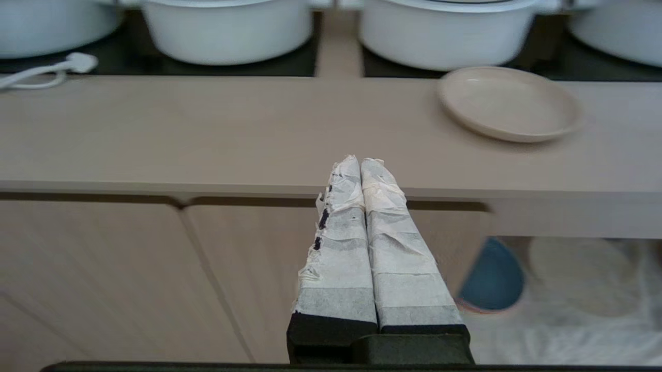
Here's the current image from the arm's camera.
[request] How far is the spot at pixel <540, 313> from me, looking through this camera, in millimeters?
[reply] 716mm
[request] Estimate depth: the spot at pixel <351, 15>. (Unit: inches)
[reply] 30.5in
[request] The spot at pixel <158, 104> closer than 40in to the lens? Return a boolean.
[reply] true
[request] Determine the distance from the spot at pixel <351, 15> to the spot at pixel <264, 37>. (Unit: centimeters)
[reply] 29.4cm
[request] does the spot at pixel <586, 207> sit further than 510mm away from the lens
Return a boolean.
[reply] false
